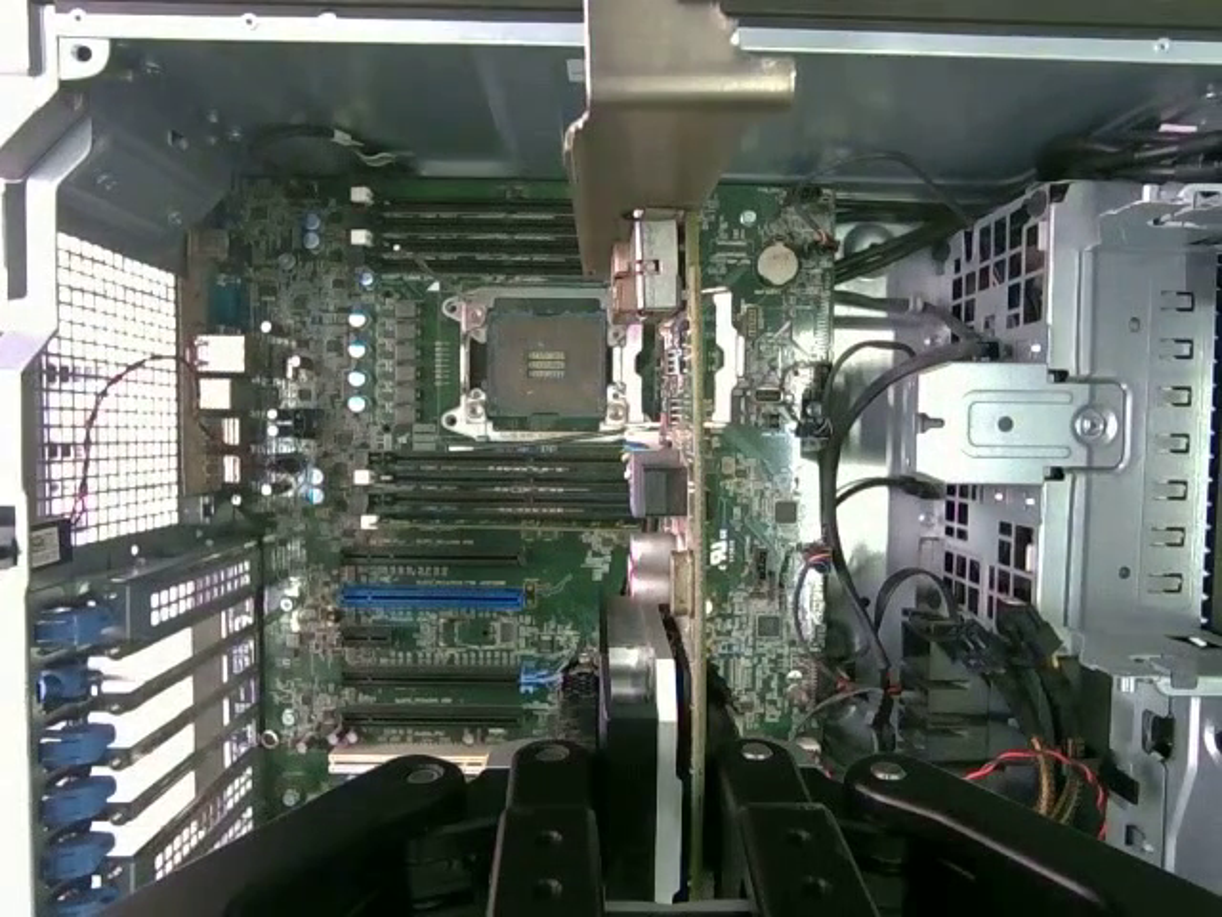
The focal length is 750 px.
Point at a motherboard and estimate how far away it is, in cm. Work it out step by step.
Position in the image: (451, 411)
Edges: (229, 494), (813, 500)
Span in the image = √((813 - 229)² + (500 - 494)²) = 584 px
True span ≈ 28.9 cm
Depth = focal length × true span / span in the image = 750 × 28.9 / 584 = 37.1 cm
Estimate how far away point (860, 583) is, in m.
0.391
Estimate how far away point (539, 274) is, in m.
0.369
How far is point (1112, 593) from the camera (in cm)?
30.3
